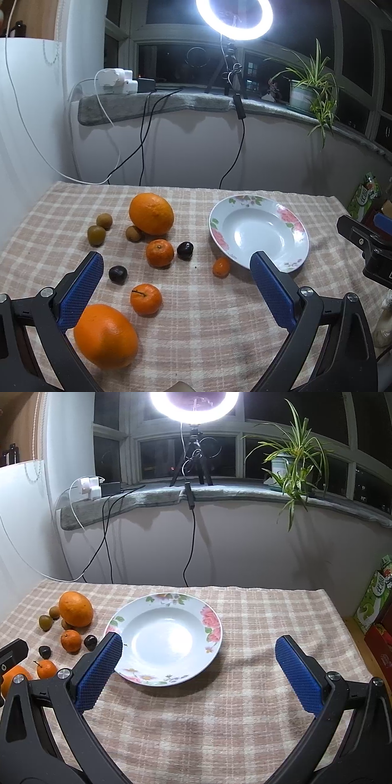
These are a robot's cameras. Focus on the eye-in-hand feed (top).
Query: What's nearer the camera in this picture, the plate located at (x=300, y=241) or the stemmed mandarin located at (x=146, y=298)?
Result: stemmed mandarin
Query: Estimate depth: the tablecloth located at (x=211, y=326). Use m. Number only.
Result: 0.180
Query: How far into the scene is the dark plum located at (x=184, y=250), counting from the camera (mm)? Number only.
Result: 256
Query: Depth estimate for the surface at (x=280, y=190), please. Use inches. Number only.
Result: 24.8
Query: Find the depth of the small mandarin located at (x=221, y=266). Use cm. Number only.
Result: 23.7
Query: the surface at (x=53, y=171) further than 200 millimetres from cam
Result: Yes.
